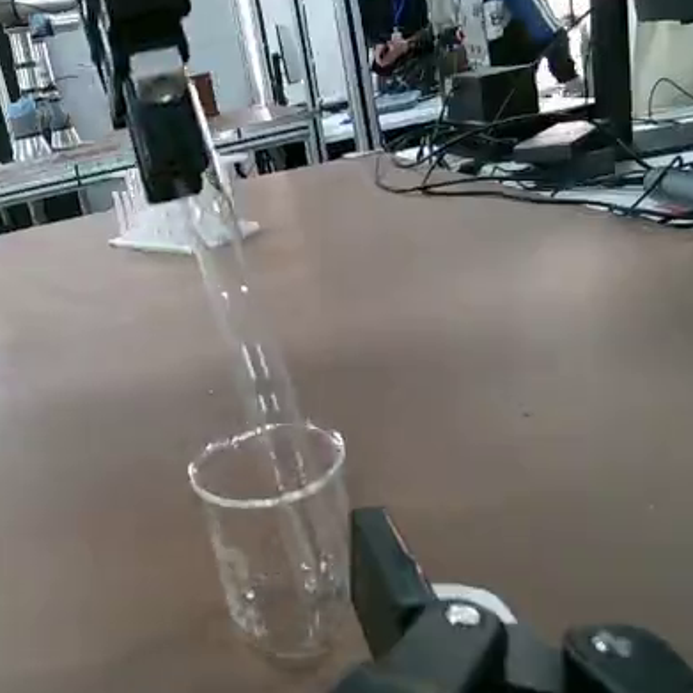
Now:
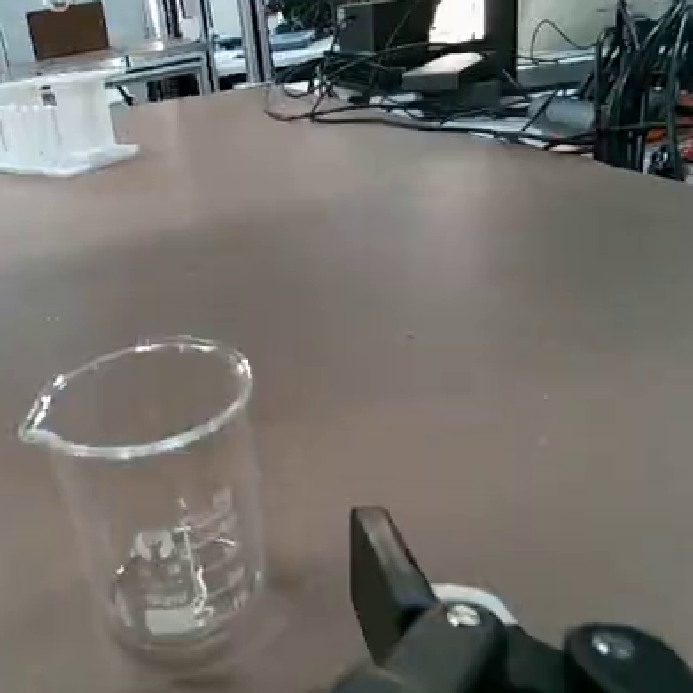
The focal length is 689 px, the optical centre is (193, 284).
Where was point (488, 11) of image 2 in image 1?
[598, 76]
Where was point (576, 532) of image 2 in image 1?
[678, 591]
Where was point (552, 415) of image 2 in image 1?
[658, 489]
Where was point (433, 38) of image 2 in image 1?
[544, 106]
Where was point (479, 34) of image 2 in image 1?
[591, 98]
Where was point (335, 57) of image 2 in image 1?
[445, 126]
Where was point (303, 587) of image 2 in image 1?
hidden
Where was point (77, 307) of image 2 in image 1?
[223, 382]
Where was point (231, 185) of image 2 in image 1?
[350, 262]
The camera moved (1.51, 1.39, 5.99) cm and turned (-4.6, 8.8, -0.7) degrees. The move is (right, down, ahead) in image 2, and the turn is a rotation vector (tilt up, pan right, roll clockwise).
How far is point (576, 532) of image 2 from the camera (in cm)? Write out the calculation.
Match in image 1: (678, 591)
Lens distortion: small
Without the rotation = (678, 591) rotated by (4.6, -8.8, 0.7) degrees = (520, 508)
Disparity in x = 520 - 576 = -56 px
Pixels from centre = 520 - 193 = 327 px
Depth = (focal length × move right - pixels from centre × move ahead) / disparity = (689 × 1.51 - 327 × 5.99) / (-56) = (1040.39 - 1958.73) / (-56) = -918.34 / (-56) = 16.4 cm
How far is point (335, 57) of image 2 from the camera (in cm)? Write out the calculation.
Match in image 1: (445, 126)
Lens distortion: small
Without the rotation = (445, 126) rotated by (4.6, -8.8, 0.7) degrees = (337, 77)
Disparity in y = 77 - 57 = 20 px
Pixels from centre = 77 - 284 = -207 px
Depth = (focal length × move down - pixels from centre × move ahead) / disparity = (689 × 1.39 - (-207) × 5.99) / 20 = (957.71 - (-1239.93)) / 20 = 2197.64 / 20 = 109.9 cm
